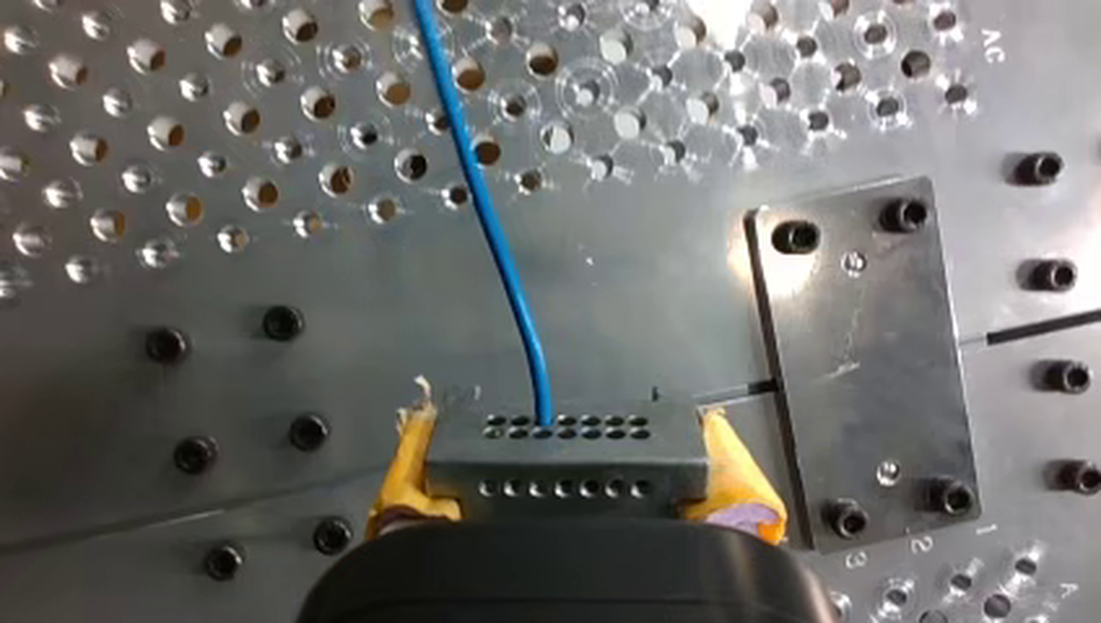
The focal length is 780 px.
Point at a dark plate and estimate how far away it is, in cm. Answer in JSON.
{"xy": [863, 362], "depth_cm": 21.9}
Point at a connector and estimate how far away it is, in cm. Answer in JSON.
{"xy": [567, 463], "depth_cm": 10.9}
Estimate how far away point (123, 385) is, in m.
0.21
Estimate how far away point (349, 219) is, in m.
0.21
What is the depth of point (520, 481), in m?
0.11
